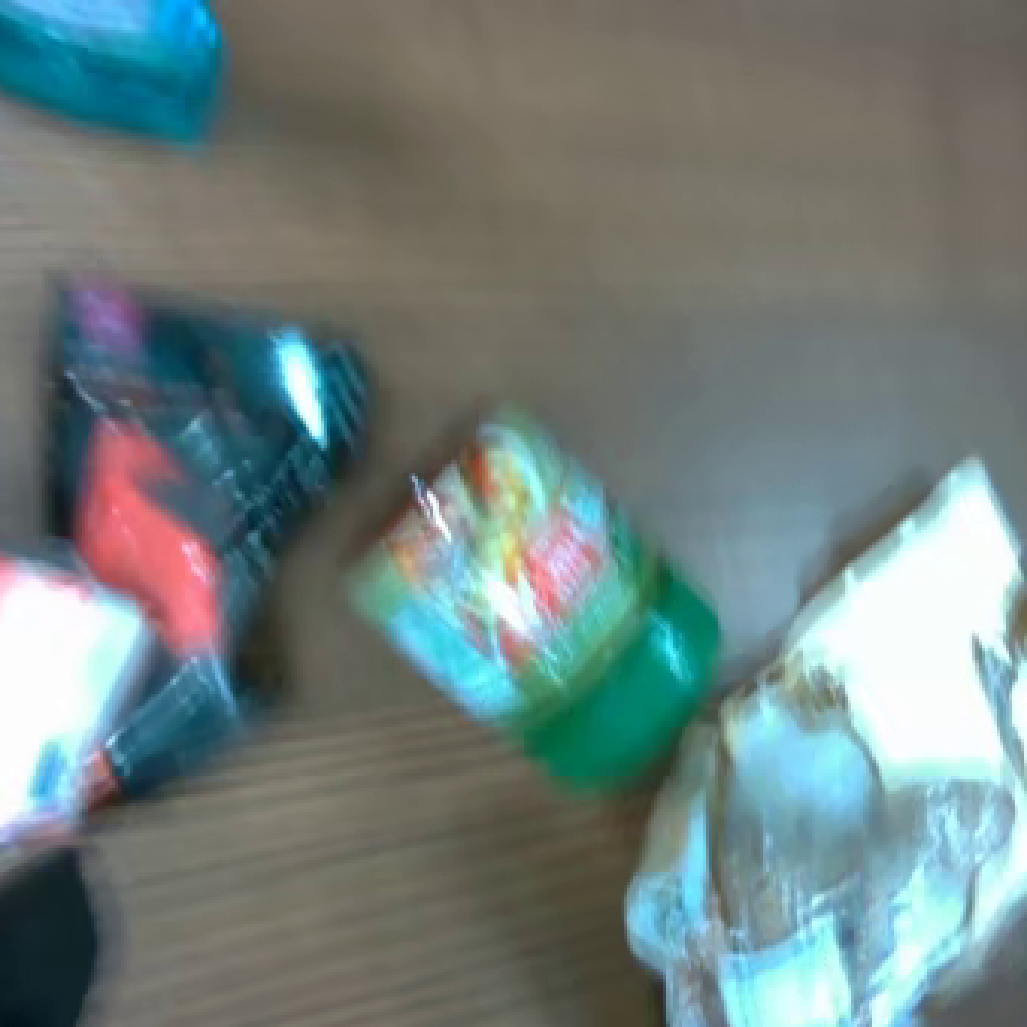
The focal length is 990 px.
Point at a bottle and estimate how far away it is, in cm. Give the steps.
Location: (516, 589)
Opposite edges: (456, 699), (629, 525)
Size in pixels = √((629 − 456)² + (699 − 525)²) = 245 px
Physical size ≈ 6.2 cm
Depth = focal length × physical size / size in pixels = 990 × 6.2 / 245 = 25.1 cm
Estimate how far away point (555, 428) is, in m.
0.317
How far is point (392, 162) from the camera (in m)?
0.304
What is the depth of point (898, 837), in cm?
33.3
